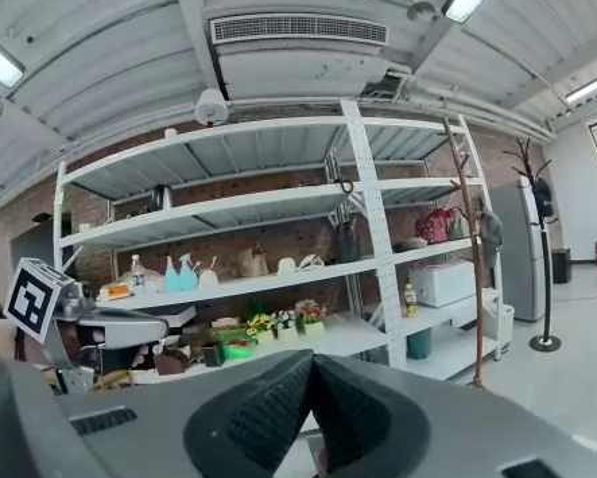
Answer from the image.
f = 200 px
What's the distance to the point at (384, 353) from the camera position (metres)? ~1.282m.
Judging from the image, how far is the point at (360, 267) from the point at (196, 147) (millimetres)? ~1178mm.
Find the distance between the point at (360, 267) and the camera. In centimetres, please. ~99.6cm.
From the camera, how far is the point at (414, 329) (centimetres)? ~99.2cm.
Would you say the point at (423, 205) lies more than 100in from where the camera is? No.
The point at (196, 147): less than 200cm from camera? Yes.
